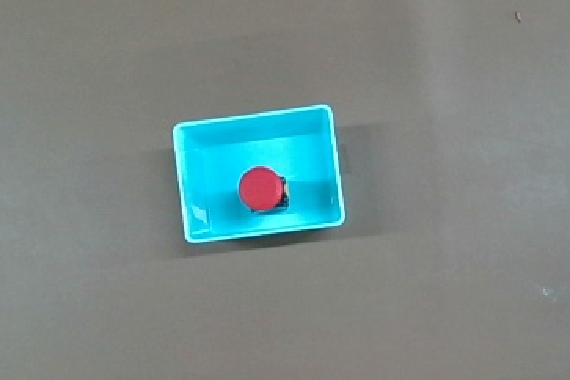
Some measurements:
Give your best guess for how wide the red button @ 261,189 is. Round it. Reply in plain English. Around 4 cm, I'd say.
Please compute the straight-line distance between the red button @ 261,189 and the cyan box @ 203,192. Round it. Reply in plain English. They're about 9 cm apart.
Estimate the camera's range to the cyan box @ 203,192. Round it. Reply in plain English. Depth: 60 cm.
